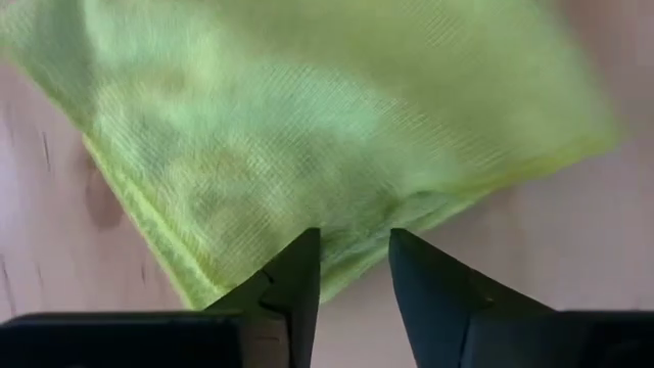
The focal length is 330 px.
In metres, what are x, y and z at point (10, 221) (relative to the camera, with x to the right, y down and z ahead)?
(-0.129, 0.014, 0.133)

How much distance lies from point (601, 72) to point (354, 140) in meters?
0.096

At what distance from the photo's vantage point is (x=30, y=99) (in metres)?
0.131

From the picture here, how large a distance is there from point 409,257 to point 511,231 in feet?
0.204

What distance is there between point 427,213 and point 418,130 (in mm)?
30

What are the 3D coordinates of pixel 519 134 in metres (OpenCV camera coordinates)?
(0.067, -0.019, 0.116)

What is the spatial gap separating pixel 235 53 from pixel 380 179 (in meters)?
0.068

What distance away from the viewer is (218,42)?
11.7 cm

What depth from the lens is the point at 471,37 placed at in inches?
4.53

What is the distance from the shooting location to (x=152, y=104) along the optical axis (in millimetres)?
120

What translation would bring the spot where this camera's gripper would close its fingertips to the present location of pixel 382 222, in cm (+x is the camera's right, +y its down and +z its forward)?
(0.9, -0.6, 0.9)

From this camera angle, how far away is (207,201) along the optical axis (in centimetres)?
12.0

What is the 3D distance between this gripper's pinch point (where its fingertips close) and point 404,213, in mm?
22

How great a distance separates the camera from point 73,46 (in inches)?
4.79

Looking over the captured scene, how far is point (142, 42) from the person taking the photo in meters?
0.119

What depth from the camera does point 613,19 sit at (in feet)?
0.395

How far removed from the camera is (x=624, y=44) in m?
0.121

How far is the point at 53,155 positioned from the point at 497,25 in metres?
0.176

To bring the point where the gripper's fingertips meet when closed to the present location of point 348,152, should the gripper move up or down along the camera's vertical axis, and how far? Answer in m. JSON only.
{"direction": "up", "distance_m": 0.031}

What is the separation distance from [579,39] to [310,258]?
0.128 meters

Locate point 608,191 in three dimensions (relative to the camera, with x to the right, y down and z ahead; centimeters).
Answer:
(10.5, 0.2, 12.3)

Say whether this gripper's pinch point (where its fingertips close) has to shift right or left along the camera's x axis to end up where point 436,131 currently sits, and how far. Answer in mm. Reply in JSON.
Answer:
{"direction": "right", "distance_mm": 27}
